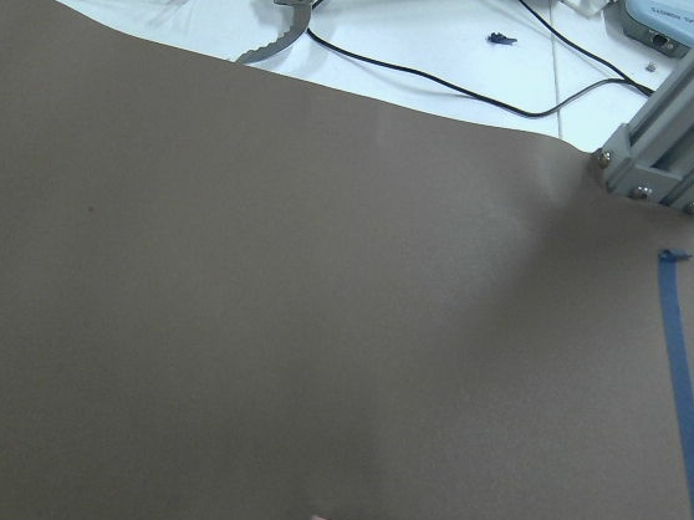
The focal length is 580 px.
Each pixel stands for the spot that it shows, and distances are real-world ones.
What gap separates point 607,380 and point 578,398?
0.062 feet

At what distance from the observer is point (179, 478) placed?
0.201 m

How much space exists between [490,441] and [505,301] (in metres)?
0.067

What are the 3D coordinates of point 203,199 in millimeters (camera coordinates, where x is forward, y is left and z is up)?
(266, 66, 28)

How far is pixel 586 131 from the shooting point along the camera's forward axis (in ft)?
1.692

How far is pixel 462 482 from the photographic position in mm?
222

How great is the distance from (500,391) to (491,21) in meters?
0.445

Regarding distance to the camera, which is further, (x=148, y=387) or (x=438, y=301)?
(x=438, y=301)

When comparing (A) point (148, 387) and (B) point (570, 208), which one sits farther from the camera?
(B) point (570, 208)

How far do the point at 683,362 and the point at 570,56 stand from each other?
39.0 centimetres

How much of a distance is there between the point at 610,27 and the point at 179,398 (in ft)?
1.954

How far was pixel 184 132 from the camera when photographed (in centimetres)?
28.4

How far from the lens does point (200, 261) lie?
249 millimetres

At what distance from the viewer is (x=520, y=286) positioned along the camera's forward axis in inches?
10.90

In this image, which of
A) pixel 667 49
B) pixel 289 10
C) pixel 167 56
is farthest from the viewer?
pixel 667 49

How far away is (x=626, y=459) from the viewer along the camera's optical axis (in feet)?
0.791

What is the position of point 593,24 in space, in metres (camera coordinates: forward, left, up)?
(0.610, -0.255, 0.244)

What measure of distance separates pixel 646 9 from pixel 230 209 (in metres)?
0.531

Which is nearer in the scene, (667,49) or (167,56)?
(167,56)

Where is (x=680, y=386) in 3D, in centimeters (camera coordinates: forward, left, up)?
(26.6, -15.2, -5.7)

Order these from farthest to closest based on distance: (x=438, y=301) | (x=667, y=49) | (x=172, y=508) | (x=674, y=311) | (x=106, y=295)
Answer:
1. (x=667, y=49)
2. (x=674, y=311)
3. (x=438, y=301)
4. (x=106, y=295)
5. (x=172, y=508)

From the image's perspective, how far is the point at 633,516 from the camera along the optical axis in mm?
229

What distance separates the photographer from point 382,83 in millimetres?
496
